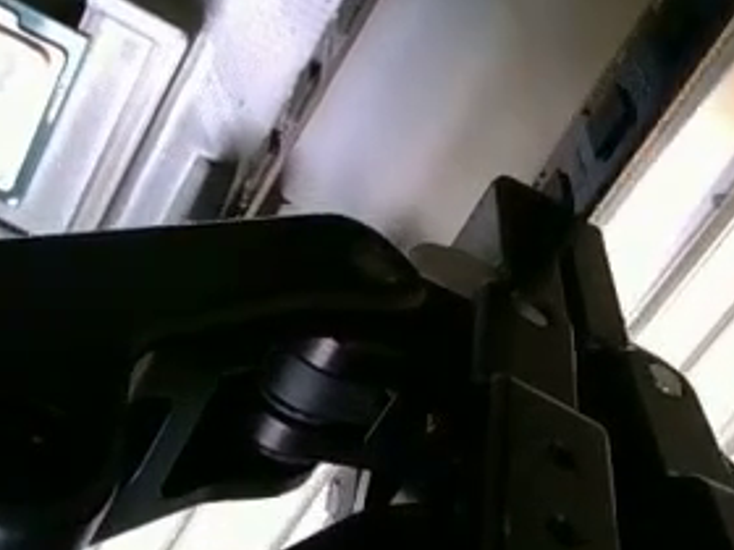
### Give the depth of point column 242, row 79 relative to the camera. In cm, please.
Roughly 19.4 centimetres

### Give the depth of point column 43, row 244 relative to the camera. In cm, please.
Roughly 9.3 centimetres

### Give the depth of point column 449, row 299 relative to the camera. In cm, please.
Roughly 11.8 centimetres

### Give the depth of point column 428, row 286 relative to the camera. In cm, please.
Roughly 11.7 centimetres

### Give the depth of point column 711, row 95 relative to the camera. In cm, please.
Roughly 19.4 centimetres

